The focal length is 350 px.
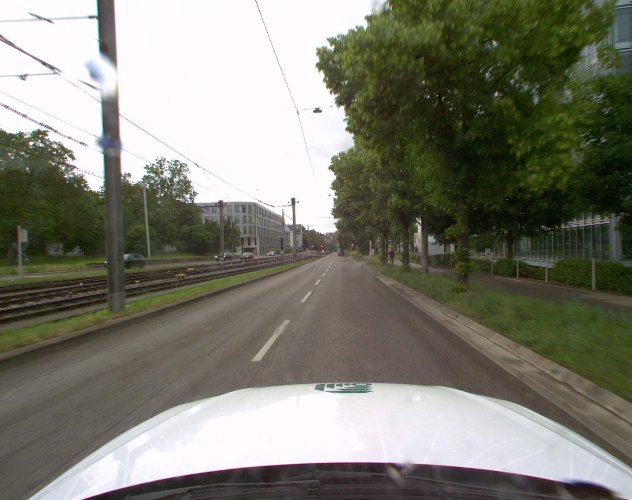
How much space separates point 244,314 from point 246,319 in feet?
2.88

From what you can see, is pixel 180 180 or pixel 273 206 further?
pixel 180 180

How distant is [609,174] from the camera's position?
984cm

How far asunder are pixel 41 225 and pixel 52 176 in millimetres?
6034

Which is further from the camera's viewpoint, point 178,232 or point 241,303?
point 178,232

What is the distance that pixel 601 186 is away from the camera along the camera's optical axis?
1228 centimetres

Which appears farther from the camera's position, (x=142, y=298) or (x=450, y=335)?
(x=142, y=298)

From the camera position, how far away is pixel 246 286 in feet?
53.0

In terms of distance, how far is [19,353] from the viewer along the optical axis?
17.4 feet

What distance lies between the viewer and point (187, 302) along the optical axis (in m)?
10.7

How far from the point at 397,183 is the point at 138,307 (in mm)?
13093

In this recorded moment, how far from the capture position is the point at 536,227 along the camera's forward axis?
17957 mm

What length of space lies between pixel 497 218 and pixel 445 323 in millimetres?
13678

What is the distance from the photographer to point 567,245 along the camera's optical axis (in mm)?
35829

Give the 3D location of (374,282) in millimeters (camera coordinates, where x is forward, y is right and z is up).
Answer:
(17195, 2992, -1607)

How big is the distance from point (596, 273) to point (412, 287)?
248 inches

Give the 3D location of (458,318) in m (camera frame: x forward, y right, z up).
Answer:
(7.07, 3.00, -1.42)

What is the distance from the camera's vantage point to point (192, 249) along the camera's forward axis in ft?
222

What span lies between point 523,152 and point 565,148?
0.81m

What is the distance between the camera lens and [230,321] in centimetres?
813

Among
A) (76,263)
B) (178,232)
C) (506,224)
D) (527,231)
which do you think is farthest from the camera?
(178,232)

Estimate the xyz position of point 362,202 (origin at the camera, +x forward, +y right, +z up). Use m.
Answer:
(19.45, 2.71, 2.63)

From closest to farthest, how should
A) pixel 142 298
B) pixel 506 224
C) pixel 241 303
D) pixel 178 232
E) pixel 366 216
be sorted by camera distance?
pixel 241 303
pixel 142 298
pixel 506 224
pixel 366 216
pixel 178 232
